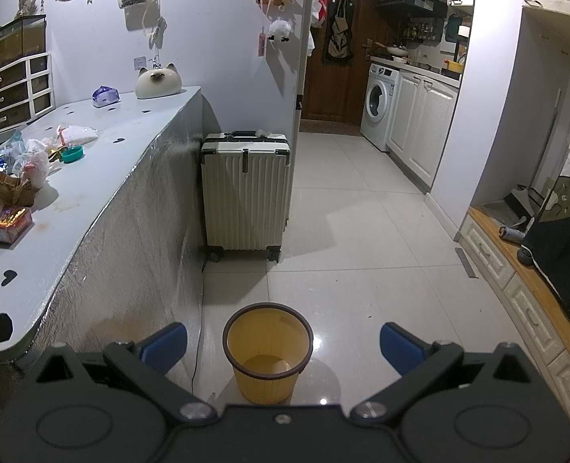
What distance separates the point at x=422, y=120 from the camera, in centimetres? Leave out the unit.
=> 198.1
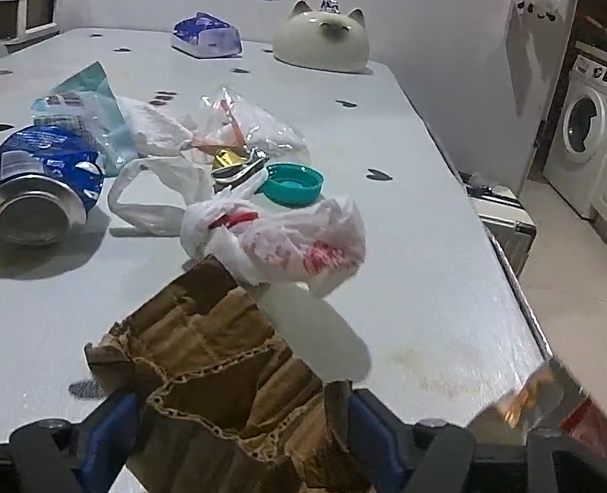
What distance separates the point at x=601, y=265 from the camera, in centimetres? Leave out the unit.
=> 219.4
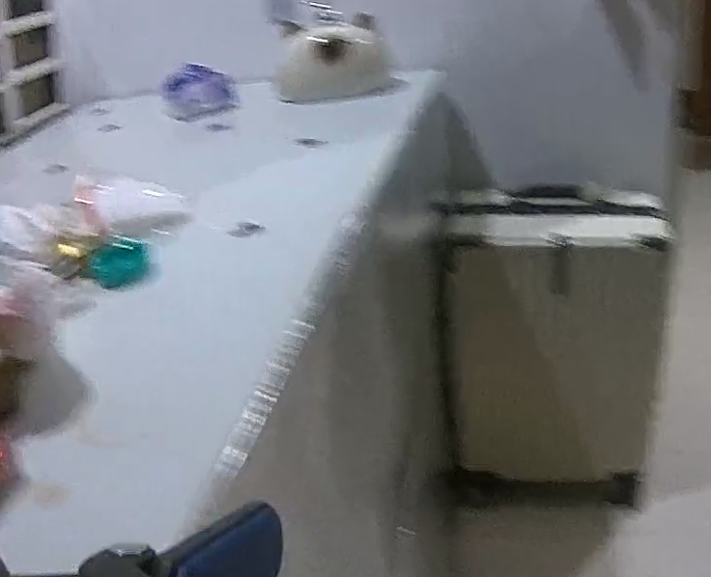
What distance separates the point at x=47, y=447 from the camera, in centimetres? Leave out the unit.
=> 36.8
